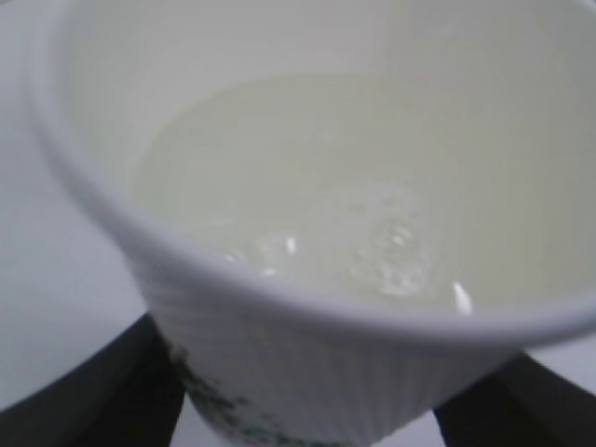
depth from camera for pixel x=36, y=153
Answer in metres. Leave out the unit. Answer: 0.309
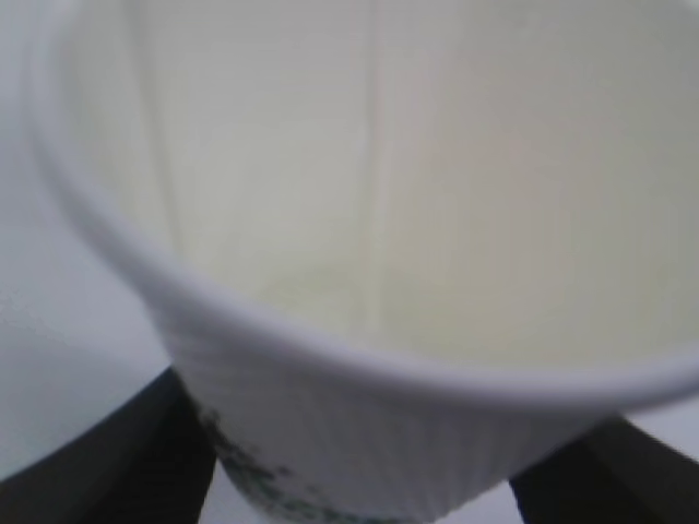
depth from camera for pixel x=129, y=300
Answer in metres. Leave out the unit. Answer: 0.243
